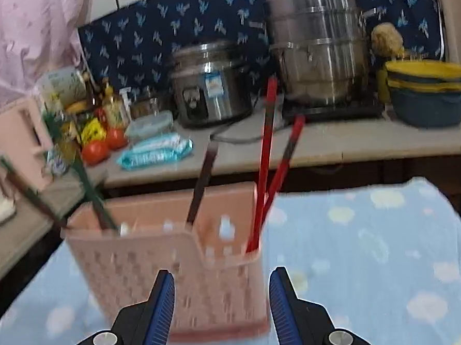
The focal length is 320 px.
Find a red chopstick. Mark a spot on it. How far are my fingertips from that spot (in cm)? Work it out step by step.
Where the fingertips would meet: at (224, 288), depth ~ 12.9 cm
Red chopstick: at (281, 173), depth ~ 28.4 cm
Ahead = object depth - fingertip depth = 28.4 - 12.9 = 15.5 cm
Right of the fingertips ~ 5.2 cm
Down from the fingertips ~ -6.1 cm
Straight-line distance = sqrt(ahead**2 + right**2 + down**2) = sqrt(15.5**2 + 5.2**2 + (-6.1)**2) = 17.4 cm
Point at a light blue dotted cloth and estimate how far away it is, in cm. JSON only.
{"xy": [399, 273], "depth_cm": 33.8}
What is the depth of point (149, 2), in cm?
106.3
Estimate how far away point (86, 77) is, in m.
1.10
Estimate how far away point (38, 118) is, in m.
0.69
